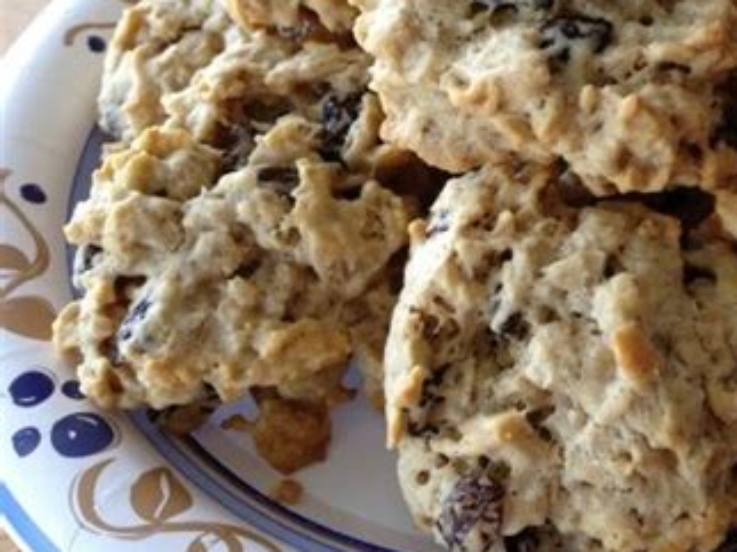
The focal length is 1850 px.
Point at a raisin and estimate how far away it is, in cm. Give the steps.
Position in the image: (472, 514)
Opposite edges: (461, 550), (484, 475)
Size in pixels = √((484 - 461)² + (550 - 475)²) = 78 px
True size ≈ 1.3 cm
Depth = focal length × true size / size in pixels = 1850 × 1.3 / 78 = 30.8 cm
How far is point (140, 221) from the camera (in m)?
0.326
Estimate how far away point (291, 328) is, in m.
0.320
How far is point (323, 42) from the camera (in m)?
0.355
